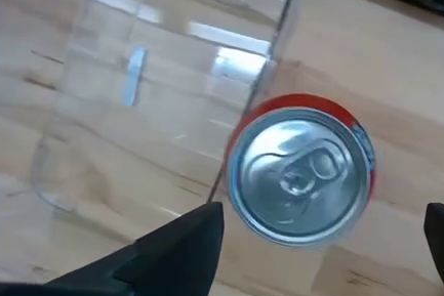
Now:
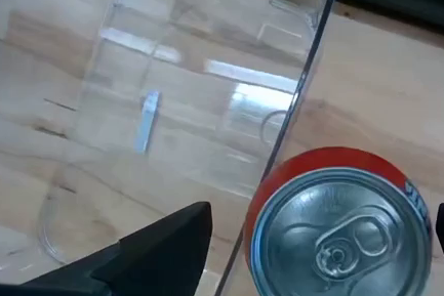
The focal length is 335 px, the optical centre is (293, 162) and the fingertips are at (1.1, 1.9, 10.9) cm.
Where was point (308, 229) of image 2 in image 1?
[274, 157]
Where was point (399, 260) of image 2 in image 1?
[345, 183]
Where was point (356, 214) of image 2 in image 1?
[313, 146]
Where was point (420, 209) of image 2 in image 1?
[365, 145]
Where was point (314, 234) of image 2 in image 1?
[279, 161]
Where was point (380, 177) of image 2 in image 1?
[334, 117]
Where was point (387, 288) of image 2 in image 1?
[335, 205]
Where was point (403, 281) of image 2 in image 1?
[348, 200]
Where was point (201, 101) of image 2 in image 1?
[184, 61]
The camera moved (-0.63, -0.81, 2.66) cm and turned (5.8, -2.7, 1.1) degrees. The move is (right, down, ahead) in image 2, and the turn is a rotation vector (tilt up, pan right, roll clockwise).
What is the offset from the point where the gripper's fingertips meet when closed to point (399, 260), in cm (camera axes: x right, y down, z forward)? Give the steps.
Match in image 1: (345, 183)
Lens distortion: small
Without the rotation = (345, 183) rotated by (-5.8, 2.7, -1.1) degrees = (363, 217)
Parallax in y = 217 − 260 = -43 px
Pixels from centre = 217 − 162 = 55 px
Depth = (focal length × move down − pixels from centre × move ahead) / parallax = (335 × (-0.81) − 55 × 2.66) / (-43) = (-271.35 − 146.3) / (-43) = -417.65 / (-43) = 9.7 cm
Right of the camera = (x − centre x) × depth / focal length = (399 − 293) × 9.7 / 335 = 3.1 cm
Down from the camera = (y − centre y) × depth / focal length = (260 − 162) × 9.7 / 335 = 2.8 cm
From the fingertips = (right, down, depth) − fingertips = (3.1, 2.8, 9.7) − (1.1, 1.9, 10.9) = (2.0, 0.9, -1.2) cm
Is that point where the fingertips would close? maybe
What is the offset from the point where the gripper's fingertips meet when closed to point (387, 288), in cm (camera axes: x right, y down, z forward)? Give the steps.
Match in image 1: (335, 205)
Lens distortion: small
Without the rotation = (335, 205) rotated by (-5.8, 2.7, -1.1) degrees = (353, 239)
Parallax in y = 239 − 288 = -49 px
Pixels from centre = 239 − 162 = 77 px
Depth = (focal length × move down − pixels from centre × move ahead) / parallax = (335 × (-0.81) − 77 × 2.66) / (-49) = (-271.35 − 204.82) / (-49) = -476.17 / (-49) = 9.7 cm
Right of the camera = (x − centre x) × depth / focal length = (387 − 293) × 9.7 / 335 = 2.7 cm
Down from the camera = (y − centre y) × depth / focal length = (288 − 162) × 9.7 / 335 = 3.6 cm
From the fingertips = (right, down, depth) − fingertips = (2.7, 3.6, 9.7) − (1.1, 1.9, 10.9) = (1.6, 1.7, -1.2) cm
Is that point where the fingertips would close? maybe
